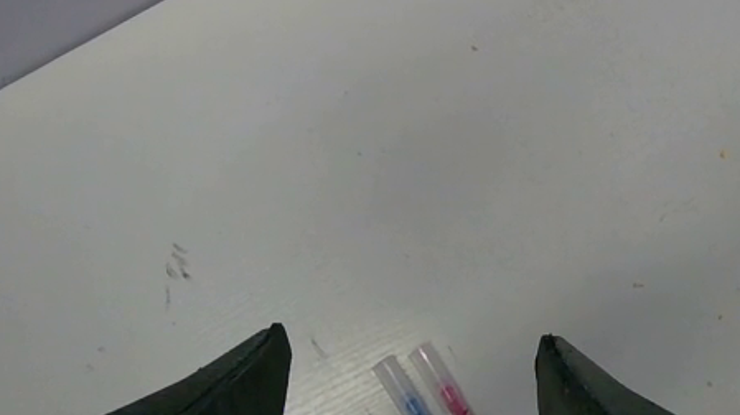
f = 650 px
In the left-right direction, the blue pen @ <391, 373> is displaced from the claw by 1.0 inches to the left.
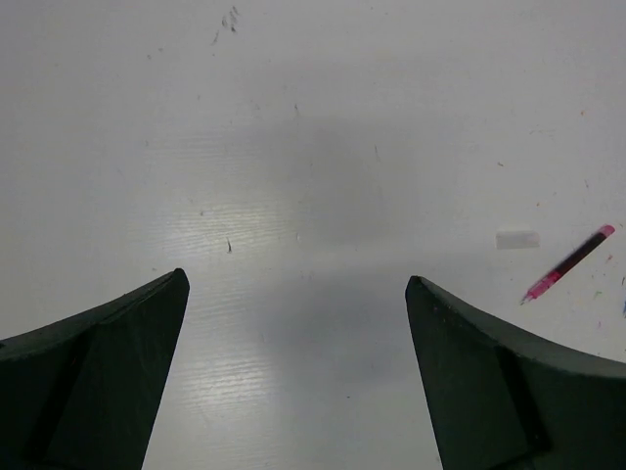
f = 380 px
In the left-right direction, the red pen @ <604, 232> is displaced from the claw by 11.9 inches to the right.
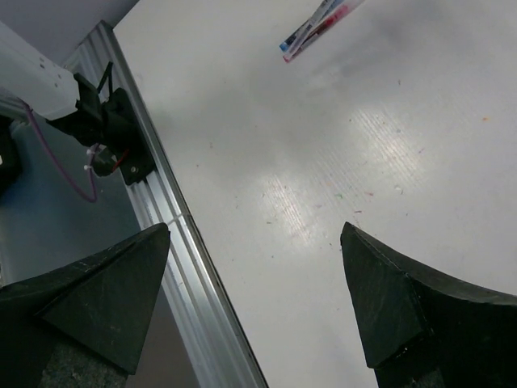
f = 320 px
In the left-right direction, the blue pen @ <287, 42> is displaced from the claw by 1.5 inches to the right.
